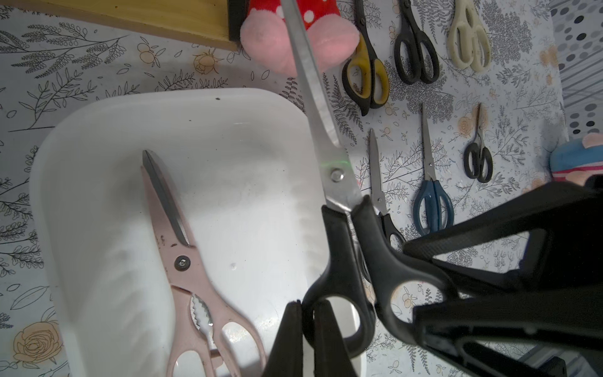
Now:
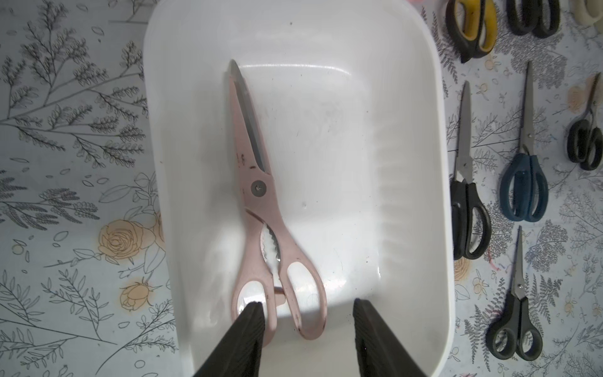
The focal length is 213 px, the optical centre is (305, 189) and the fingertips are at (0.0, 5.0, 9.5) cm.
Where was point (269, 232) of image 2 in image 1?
[198, 301]
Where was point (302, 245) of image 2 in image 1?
[235, 304]
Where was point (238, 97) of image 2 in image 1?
[152, 183]
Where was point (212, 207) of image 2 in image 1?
[136, 290]
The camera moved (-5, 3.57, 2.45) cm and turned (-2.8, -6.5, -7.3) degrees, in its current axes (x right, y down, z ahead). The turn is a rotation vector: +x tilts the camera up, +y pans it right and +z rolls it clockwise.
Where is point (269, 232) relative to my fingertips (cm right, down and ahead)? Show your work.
Match in image 1: (198, 301)
Lens distortion: small
With the camera's turn undone = (198, 301) rotated by (2.8, 6.5, 7.3) degrees = (217, 271)
Disparity in x = 217 − 269 = -52 px
Pixels from centre = 217 − 305 = -88 px
Depth = (focal length × move right − pixels from centre × move ahead) / disparity = (213 × (-5) − (-88) × 2.45) / (-52) = (-1065 − (-215.6)) / (-52) = -849.4 / (-52) = 16.3 cm
Right of the camera ≈ -2.8 cm
Down from the camera ≈ 3.1 cm
Offset = (right, down, depth) − fingertips = (-2.8, 3.1, 16.3) − (0.0, 5.0, 9.5) = (-2.8, -1.9, 6.8) cm
Between the fingers? no
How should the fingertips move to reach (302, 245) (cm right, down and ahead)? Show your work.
Match in image 1: (235, 304)
Lens distortion: small
With the camera's turn undone = (235, 304) rotated by (2.8, 6.5, 7.3) degrees = (250, 280)
Disparity in x = 250 − 302 = -52 px
Pixels from centre = 250 − 305 = -55 px
Depth = (focal length × move right − pixels from centre × move ahead) / disparity = (213 × (-5) − (-55) × 2.45) / (-52) = (-1065 − (-134.75)) / (-52) = -930.25 / (-52) = 17.9 cm
Right of the camera ≈ -0.2 cm
Down from the camera ≈ 4.4 cm
Offset = (right, down, depth) − fingertips = (-0.2, 4.4, 17.9) − (0.0, 5.0, 9.5) = (-0.2, -0.6, 8.4) cm
Between the fingers? no
